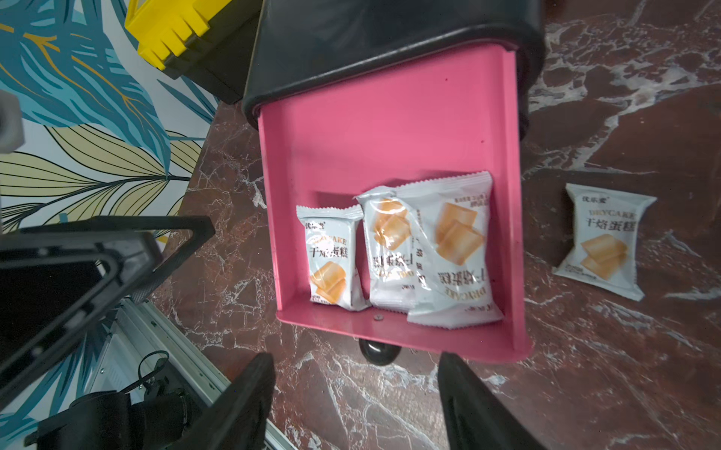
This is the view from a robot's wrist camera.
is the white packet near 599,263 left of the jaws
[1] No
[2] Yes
1
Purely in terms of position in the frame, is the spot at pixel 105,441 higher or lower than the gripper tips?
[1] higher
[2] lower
2
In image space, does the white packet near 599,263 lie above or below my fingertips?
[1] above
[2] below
1
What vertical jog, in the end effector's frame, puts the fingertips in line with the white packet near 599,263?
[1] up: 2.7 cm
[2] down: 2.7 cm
2
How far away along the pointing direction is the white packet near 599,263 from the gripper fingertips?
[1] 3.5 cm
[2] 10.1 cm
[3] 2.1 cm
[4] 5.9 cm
2
